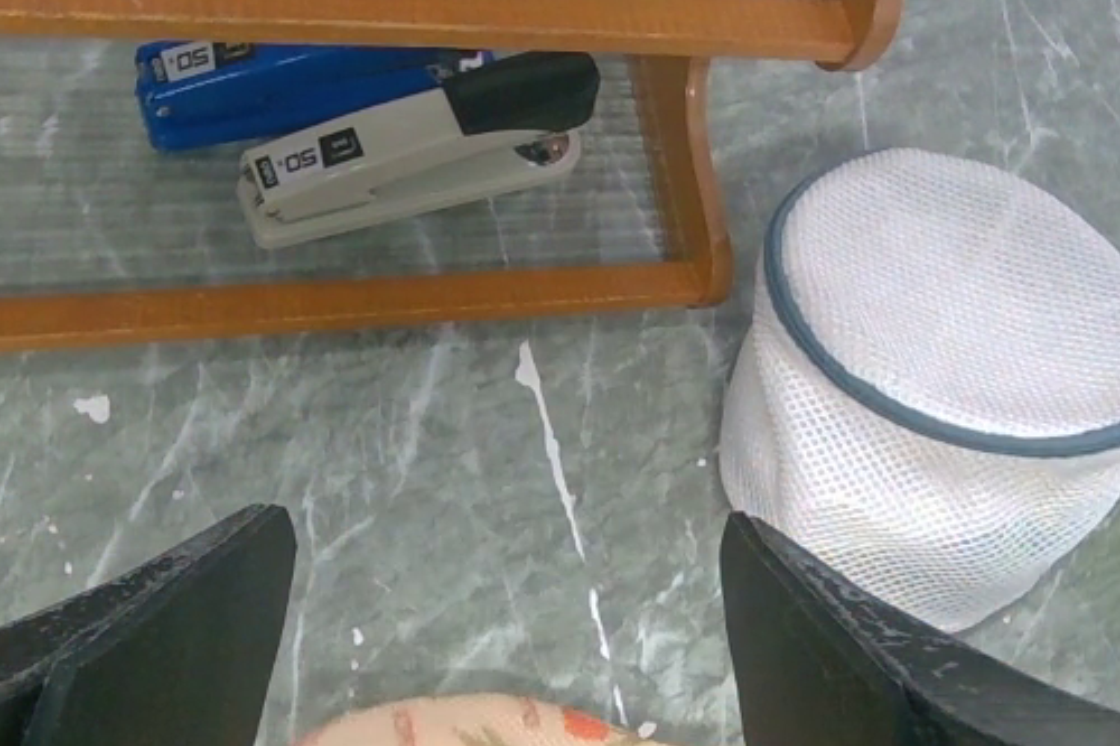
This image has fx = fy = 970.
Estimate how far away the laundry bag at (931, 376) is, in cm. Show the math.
Actual span ≈ 15.8 cm
Edges: (760, 267), (1119, 496)
Apparent span = sqrt((1119 - 760)^2 + (496 - 267)^2) = 426 px
Distance = focal length * actual span / apparent span = 970 * 15.8 / 426 = 36.0 cm
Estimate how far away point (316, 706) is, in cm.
37.3
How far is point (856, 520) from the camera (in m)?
0.38
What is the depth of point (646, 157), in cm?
47.5
